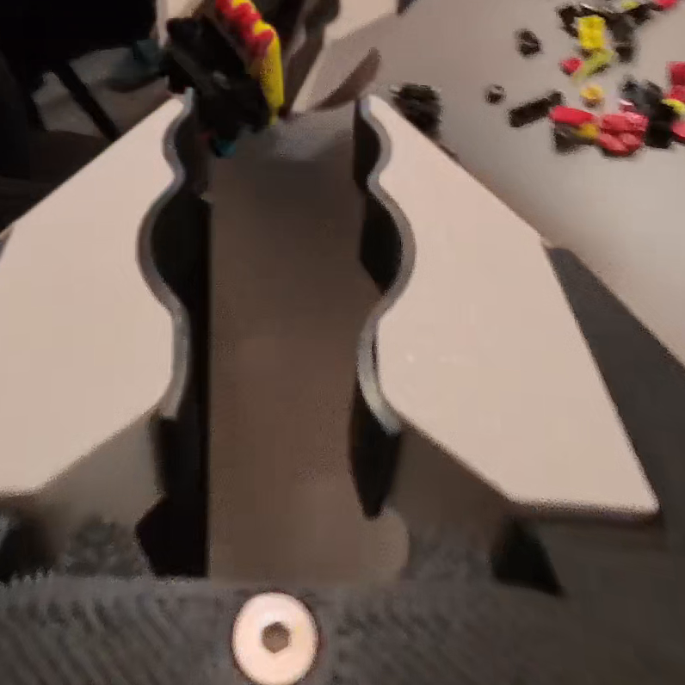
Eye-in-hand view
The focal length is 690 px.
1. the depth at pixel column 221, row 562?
approximately 0.233 metres
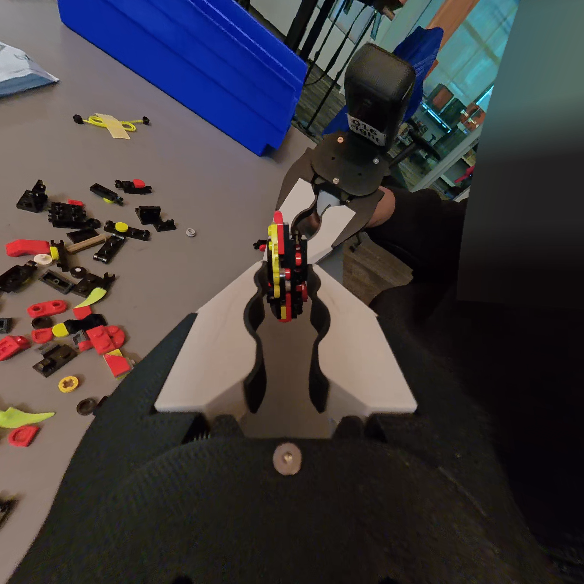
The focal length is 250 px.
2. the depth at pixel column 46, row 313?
approximately 0.137 metres
